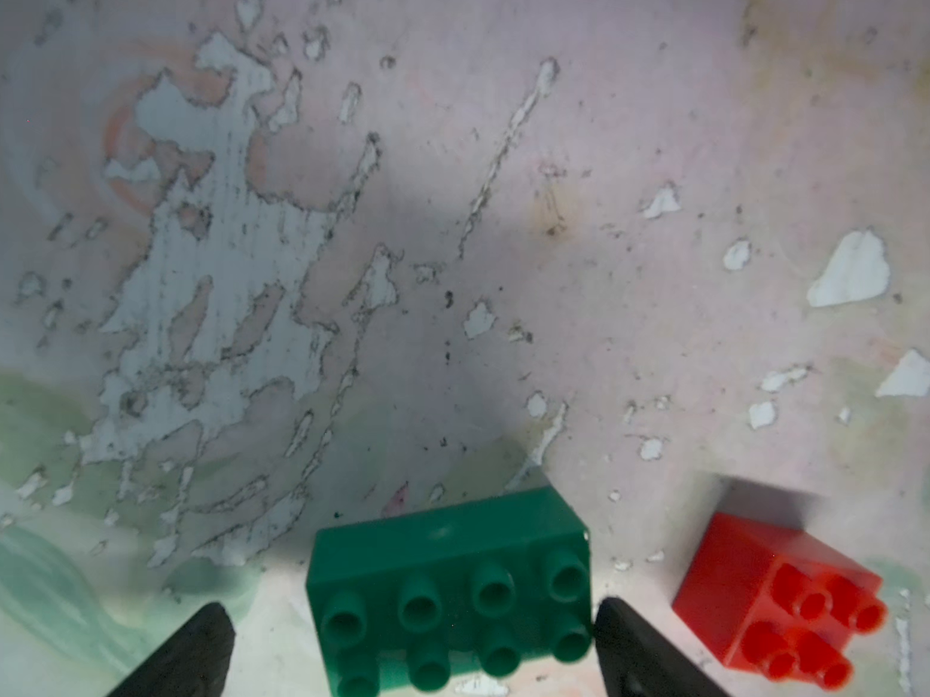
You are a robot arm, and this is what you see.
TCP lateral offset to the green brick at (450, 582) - 8mm right
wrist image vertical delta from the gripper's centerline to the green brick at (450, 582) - 13mm up
